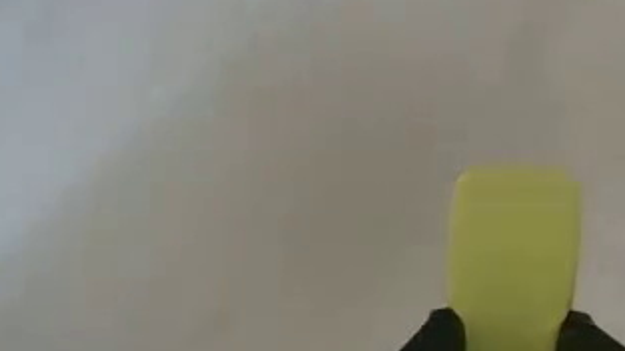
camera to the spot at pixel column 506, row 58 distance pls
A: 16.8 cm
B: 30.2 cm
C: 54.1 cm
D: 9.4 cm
A
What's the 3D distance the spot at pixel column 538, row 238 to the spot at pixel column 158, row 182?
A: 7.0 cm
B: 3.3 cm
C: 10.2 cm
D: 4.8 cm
C
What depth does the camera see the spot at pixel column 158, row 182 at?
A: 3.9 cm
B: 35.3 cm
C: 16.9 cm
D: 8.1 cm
C
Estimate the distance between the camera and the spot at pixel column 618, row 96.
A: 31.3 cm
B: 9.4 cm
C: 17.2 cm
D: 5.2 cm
C
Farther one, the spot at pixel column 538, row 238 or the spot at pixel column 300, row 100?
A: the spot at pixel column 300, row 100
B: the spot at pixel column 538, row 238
A
